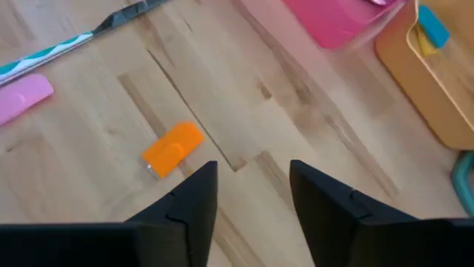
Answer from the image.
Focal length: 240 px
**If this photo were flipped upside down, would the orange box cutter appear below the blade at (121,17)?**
no

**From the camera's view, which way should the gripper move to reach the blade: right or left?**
left

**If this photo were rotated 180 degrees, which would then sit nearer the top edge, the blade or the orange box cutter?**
the orange box cutter

